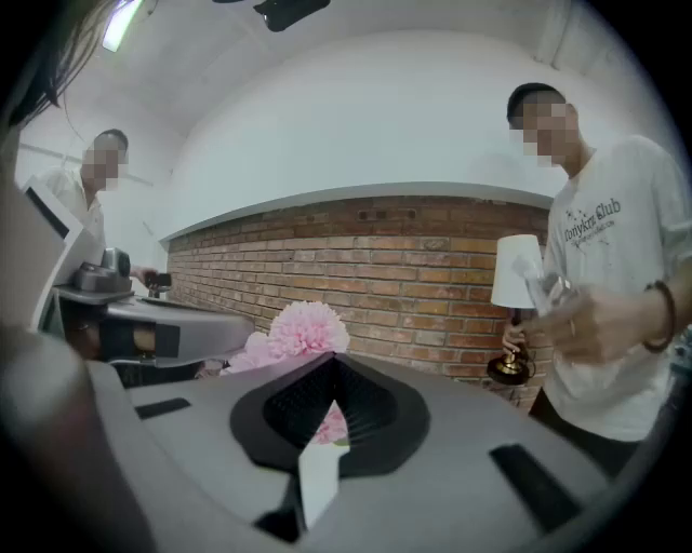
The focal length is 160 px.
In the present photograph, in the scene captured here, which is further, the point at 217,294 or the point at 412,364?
the point at 217,294

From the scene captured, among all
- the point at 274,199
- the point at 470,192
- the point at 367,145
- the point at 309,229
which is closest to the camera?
the point at 470,192

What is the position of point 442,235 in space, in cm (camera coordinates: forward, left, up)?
(52.8, -36.8, 14.3)

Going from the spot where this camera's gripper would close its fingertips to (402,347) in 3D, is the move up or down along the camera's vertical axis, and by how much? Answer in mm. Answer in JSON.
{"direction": "down", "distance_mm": 215}

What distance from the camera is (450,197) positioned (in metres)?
0.517

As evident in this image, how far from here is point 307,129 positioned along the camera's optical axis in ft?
1.922

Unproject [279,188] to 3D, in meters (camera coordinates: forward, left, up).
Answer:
(0.609, 0.255, 0.361)

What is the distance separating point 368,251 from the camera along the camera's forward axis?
0.619 m

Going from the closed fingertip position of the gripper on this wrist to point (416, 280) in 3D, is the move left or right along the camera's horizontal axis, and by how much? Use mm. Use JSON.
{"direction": "right", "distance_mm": 278}

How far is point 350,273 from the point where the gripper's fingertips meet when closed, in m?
0.536

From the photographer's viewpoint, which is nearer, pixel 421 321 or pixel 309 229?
pixel 421 321

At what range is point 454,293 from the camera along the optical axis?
506 millimetres

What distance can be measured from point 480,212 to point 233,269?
125.0cm

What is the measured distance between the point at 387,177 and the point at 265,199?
0.503 meters

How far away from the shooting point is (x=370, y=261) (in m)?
0.614

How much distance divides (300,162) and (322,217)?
252mm

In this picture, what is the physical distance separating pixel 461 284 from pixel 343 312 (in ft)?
1.484

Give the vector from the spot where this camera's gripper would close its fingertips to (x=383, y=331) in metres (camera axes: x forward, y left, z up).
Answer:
(0.479, -0.165, -0.157)

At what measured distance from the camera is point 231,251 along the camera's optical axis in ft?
2.918

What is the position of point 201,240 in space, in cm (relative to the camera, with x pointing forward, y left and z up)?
(104.1, 109.4, 27.6)

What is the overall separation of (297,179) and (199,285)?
3.661ft

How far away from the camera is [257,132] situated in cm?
70.4

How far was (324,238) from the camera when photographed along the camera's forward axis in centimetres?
68.2

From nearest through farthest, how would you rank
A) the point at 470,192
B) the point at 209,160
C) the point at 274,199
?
the point at 470,192 → the point at 274,199 → the point at 209,160

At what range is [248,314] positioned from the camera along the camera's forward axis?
816mm

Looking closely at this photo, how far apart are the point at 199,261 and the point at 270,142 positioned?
101.5 cm

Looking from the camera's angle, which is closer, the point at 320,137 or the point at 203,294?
the point at 320,137
